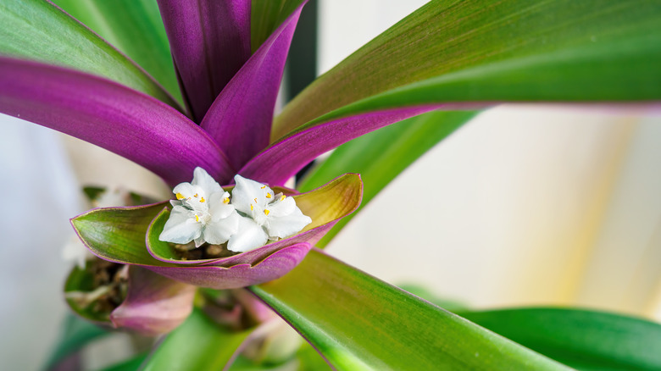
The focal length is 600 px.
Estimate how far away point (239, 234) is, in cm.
9.0
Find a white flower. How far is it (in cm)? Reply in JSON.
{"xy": [263, 215], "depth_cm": 9.2}
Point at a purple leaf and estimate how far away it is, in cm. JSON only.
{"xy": [319, 142], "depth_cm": 9.4}
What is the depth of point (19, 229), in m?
0.171
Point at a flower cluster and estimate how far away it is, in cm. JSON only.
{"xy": [230, 214], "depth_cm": 9.0}
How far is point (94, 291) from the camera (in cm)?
12.4
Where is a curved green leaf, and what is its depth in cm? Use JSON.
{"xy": [383, 155], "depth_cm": 12.9}
